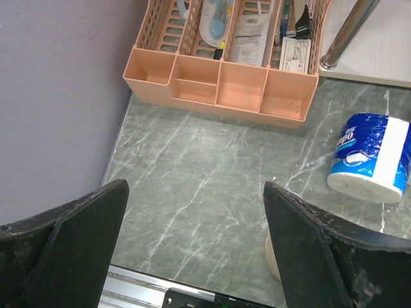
(1) Relative to my gripper, is the blue-and-white roll at (372,157) on the left or the right?
Solution: Right
(2) how far forward along the tool axis is the blue-and-white roll at (372,157) relative to the finger tips
Solution: 0.148 meters
